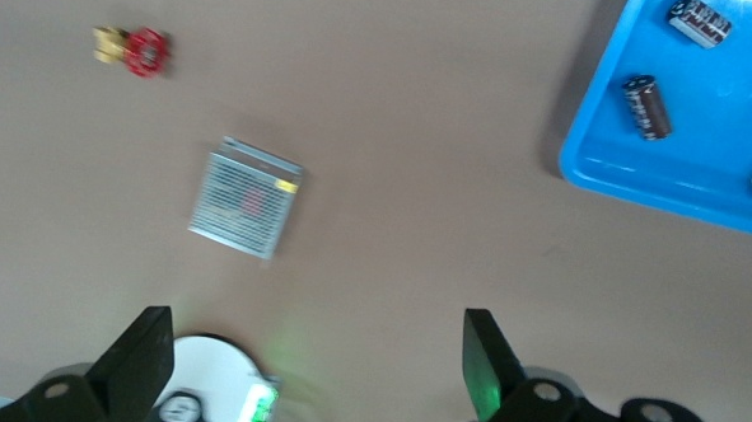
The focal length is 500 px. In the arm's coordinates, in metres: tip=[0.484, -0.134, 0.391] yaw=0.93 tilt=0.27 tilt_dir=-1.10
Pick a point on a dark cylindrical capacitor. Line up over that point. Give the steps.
Dark cylindrical capacitor: at (643, 95)
Where the gripper would land: (382, 89)
Offset right in the picture ≈ 0.252 m
Offset up in the picture ≈ 0.002 m
Picture right, in the arm's axes = (cos(yaw), sin(yaw)) = (cos(0.93), sin(0.93)) = (0.598, 0.802)
Picture up, in the arm's axes = (-sin(yaw), cos(yaw)) = (-0.802, 0.598)
Move = offset right * picture right + offset up * picture up = 0.252 * (0.598, 0.802) + 0.002 * (-0.802, 0.598) = (0.149, 0.203) m
Target = tip + move = (0.484, -0.134) + (0.149, 0.203) = (0.633, 0.069) m
Length of the move = sqrt(0.149^2 + 0.203^2) = 0.252 m
Lined up to begin with (within 0.02 m)? 0.252 >= 0.02, so no
